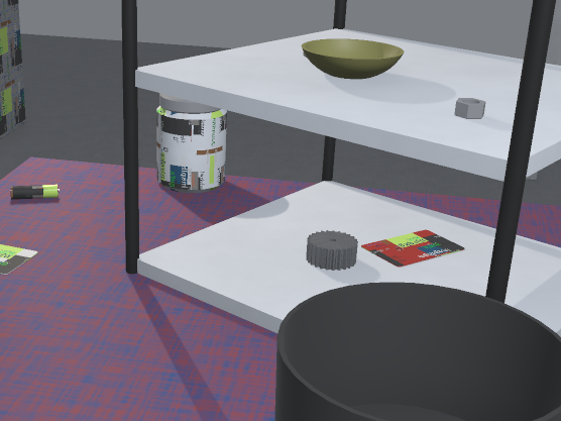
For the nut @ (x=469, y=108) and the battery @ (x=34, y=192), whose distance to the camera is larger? The battery.
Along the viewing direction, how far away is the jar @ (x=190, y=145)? 0.980 m.
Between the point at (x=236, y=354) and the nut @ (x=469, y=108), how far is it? 0.249 m.
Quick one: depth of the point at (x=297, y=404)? 0.481 m.
